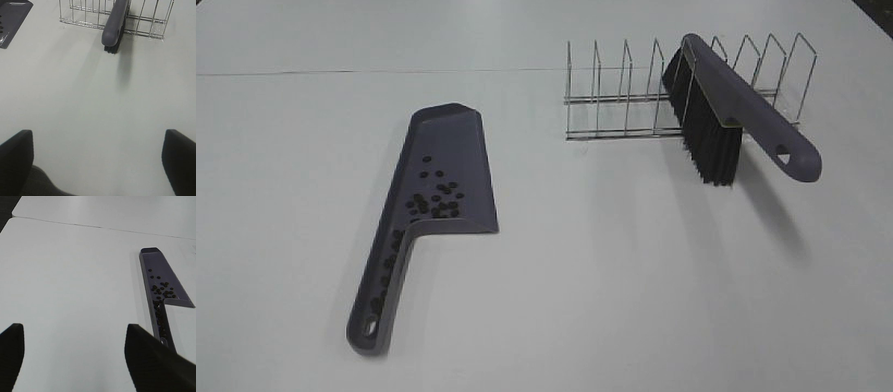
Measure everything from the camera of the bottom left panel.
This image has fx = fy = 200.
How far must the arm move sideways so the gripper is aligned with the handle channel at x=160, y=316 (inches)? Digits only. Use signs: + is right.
7.2

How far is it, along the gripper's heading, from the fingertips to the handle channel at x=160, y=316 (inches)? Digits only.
10.8

